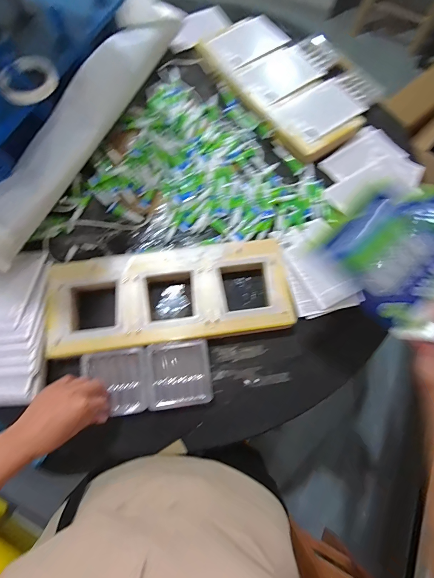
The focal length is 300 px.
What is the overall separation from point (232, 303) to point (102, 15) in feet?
2.008

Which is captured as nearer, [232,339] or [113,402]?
[113,402]

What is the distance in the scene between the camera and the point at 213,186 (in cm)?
62.0

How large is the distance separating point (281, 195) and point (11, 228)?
52.1cm

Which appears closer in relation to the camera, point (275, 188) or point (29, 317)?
point (29, 317)

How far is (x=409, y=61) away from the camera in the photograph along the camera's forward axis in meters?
1.822

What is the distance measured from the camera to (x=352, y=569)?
0.859 m

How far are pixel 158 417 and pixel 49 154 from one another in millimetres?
524

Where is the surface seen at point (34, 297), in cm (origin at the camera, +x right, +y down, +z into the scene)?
(-32.5, 1.5, 53.2)

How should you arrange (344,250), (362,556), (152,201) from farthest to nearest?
(362,556), (152,201), (344,250)

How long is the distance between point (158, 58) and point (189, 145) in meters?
0.229

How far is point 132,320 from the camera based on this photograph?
1.701ft

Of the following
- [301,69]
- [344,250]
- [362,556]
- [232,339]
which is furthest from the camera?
[362,556]

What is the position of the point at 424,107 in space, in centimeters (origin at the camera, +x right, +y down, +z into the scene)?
(84.6, -74.3, 122.0)

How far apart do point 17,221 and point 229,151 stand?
443mm

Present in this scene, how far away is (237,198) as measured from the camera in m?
0.621

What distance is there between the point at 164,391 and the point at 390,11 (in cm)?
261.7

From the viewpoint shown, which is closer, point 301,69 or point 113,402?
point 113,402

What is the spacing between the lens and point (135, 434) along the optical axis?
485 mm

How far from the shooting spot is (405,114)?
48.21 inches

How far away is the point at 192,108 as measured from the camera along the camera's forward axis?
0.697 metres

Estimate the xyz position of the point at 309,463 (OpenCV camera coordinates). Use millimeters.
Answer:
(375, 713, 1216)

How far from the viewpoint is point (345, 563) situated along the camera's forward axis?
2.878 feet
